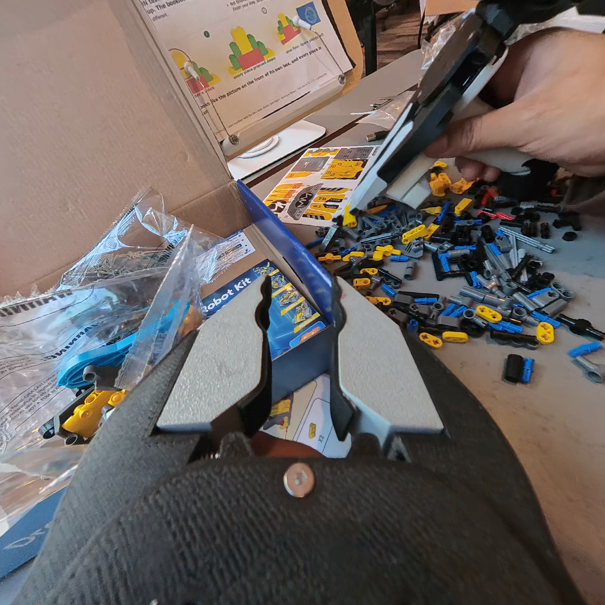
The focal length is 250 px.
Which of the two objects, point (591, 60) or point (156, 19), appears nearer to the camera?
point (591, 60)

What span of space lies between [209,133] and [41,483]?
12.63 inches

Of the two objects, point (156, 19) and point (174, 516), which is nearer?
point (174, 516)

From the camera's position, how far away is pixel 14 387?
0.20 metres

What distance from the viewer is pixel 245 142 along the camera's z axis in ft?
1.08

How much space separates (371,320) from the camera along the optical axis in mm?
99

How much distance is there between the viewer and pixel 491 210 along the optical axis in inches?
9.49

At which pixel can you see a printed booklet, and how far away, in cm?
[288, 308], 22.6 cm

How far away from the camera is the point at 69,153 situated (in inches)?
9.99

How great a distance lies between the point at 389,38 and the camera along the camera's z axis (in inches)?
122.42

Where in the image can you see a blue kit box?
(288, 249)

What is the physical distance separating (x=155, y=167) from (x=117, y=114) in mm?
55

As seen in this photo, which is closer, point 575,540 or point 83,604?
point 83,604

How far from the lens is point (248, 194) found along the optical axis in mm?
262

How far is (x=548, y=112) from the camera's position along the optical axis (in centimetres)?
15.4

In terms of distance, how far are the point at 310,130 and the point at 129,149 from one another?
0.32 m

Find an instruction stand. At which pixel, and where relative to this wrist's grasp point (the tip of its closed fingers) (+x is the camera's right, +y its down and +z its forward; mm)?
(249, 65), offset (-69, -290, 175)

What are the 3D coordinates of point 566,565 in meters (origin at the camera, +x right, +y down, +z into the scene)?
(0.117, 0.117, 0.113)

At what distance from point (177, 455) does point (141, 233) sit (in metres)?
0.26

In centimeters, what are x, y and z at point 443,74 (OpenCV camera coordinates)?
(9.1, -14.7, 16.3)
